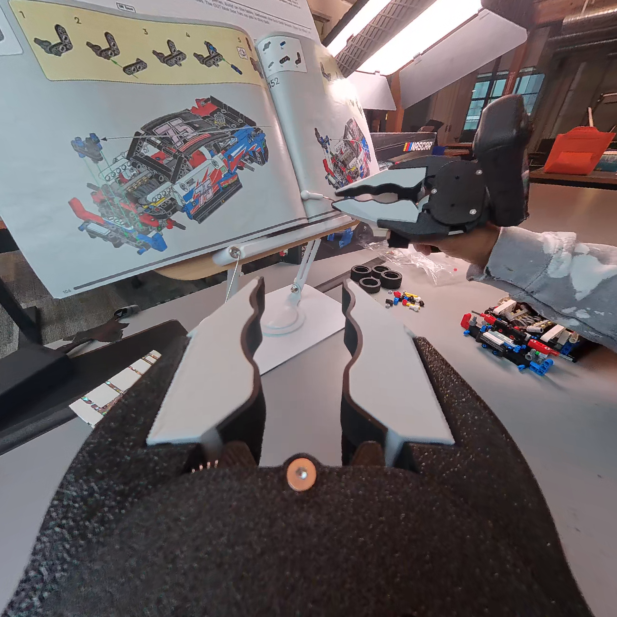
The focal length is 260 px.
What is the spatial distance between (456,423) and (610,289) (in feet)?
1.060

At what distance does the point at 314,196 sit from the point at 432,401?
0.282m

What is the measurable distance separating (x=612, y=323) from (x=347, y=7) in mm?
5637

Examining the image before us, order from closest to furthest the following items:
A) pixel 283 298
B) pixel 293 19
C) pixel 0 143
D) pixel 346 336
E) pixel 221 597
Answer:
pixel 221 597 → pixel 346 336 → pixel 0 143 → pixel 293 19 → pixel 283 298

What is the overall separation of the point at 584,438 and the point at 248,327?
14.47 inches

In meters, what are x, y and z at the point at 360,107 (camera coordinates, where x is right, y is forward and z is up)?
(0.078, 0.394, 0.306)

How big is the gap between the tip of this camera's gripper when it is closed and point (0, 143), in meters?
0.229

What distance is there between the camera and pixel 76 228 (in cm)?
19.6

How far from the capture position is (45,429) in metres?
0.275

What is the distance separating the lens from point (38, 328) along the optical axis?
1.524 metres

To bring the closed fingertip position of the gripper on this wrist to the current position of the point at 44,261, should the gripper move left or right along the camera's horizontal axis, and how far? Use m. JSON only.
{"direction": "left", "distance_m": 0.197}

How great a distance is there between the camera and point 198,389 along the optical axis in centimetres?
7.4

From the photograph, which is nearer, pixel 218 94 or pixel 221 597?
pixel 221 597

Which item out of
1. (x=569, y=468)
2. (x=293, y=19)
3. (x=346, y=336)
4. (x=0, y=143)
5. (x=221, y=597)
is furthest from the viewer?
(x=293, y=19)

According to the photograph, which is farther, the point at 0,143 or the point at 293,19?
the point at 293,19

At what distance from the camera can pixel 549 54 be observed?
4701mm

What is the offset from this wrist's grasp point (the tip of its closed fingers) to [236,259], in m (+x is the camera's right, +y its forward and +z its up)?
(-0.071, 0.101, 0.033)

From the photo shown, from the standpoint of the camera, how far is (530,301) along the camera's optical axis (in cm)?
30.3

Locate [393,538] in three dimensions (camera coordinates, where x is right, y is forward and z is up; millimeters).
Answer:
(14, 44, -39)

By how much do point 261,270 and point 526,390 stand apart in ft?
1.658

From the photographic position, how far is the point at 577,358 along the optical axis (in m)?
0.350

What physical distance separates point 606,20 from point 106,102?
7913mm

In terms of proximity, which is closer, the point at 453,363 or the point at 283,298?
the point at 453,363

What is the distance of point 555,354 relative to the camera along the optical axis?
342mm

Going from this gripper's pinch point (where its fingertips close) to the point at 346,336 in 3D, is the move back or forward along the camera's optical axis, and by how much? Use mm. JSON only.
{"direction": "back", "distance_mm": 38}

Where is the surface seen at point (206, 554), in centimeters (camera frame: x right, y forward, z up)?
(-1.6, 4.2, -4.0)

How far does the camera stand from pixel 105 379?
33.2 centimetres
